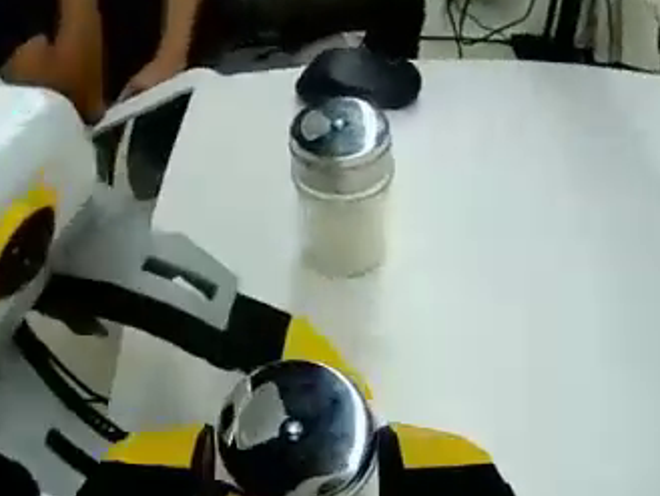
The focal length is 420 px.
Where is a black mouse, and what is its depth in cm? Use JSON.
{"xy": [356, 73], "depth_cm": 31.3}
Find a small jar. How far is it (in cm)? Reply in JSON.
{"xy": [344, 163], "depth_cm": 16.6}
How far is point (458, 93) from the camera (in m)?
0.318
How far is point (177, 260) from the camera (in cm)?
13.9
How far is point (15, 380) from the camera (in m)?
0.095
